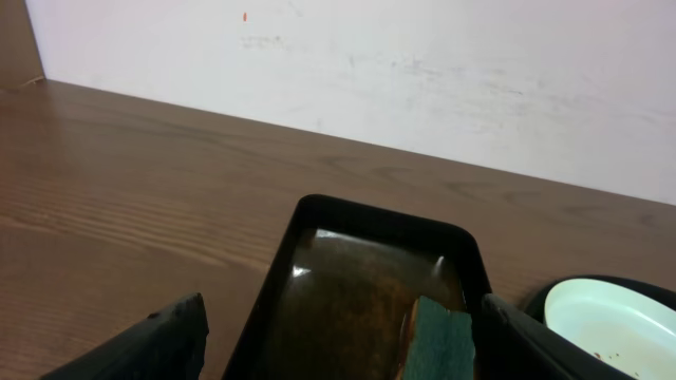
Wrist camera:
Keeping the gripper fixed, does the small rectangular tray near x=367, y=258 need to slide rightward to come in line with it? Reply YES or NO.
=> NO
Direction in the image for moving the green sponge to the small rectangular tray near x=367, y=258? Answer up or down.
=> up
Should the robot shift its gripper right or left to close the space between the gripper and the green sponge?
=> right
